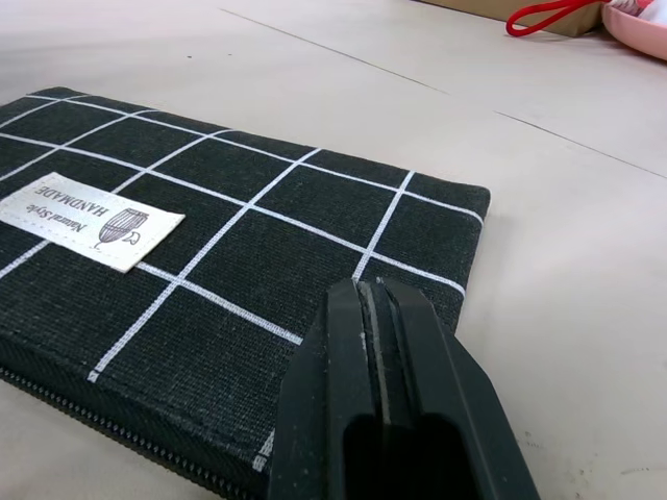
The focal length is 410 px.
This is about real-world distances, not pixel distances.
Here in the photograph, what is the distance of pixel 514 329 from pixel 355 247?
2.11 inches

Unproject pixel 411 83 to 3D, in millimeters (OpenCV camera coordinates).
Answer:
(56, -116, 281)

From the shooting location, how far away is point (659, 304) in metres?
0.133

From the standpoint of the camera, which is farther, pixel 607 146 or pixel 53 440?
pixel 607 146

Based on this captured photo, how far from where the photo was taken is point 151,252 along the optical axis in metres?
0.122

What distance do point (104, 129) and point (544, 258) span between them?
188mm

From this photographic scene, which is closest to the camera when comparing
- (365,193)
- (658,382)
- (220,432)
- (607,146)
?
(220,432)

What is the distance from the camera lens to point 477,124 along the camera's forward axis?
0.767 feet

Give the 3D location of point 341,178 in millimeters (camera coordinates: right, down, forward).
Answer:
(5, -28, 158)

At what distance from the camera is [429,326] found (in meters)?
0.070

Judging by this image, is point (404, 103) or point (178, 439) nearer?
point (178, 439)

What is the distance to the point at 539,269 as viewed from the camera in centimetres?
14.0

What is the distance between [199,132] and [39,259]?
0.087 meters

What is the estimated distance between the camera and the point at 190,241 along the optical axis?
0.418 feet

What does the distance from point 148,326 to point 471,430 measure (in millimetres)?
79

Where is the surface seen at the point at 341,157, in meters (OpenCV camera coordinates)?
(0.005, -0.039, 0.171)

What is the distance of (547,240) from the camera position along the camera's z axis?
0.498 feet

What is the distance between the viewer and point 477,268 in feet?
0.457

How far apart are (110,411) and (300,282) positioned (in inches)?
2.15

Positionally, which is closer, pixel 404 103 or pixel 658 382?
pixel 658 382

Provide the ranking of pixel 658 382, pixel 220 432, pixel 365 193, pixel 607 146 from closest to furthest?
pixel 220 432, pixel 658 382, pixel 365 193, pixel 607 146

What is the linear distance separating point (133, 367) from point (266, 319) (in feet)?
0.106

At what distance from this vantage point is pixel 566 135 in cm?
22.6
